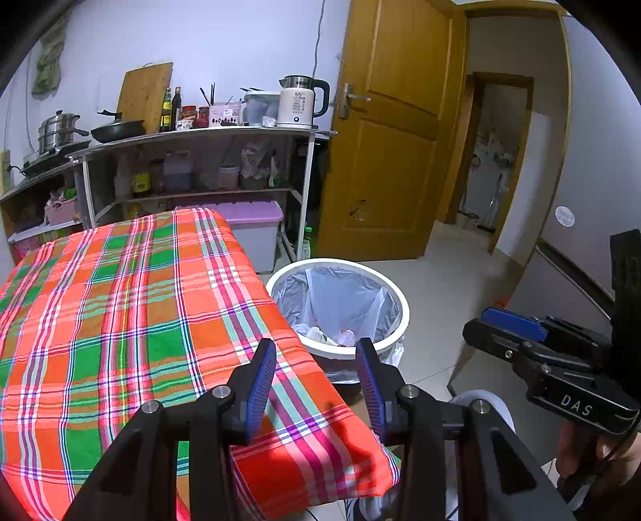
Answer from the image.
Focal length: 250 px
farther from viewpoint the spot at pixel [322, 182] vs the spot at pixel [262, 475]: the spot at pixel [322, 182]
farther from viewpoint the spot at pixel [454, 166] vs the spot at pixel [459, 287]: the spot at pixel [454, 166]
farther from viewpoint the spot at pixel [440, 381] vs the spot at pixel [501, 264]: the spot at pixel [501, 264]
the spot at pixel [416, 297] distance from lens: 1.26 m
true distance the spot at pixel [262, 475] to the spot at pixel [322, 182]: 1.21 m
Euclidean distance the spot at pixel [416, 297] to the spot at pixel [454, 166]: 1.96 m
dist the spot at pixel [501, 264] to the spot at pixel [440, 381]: 1.75 m
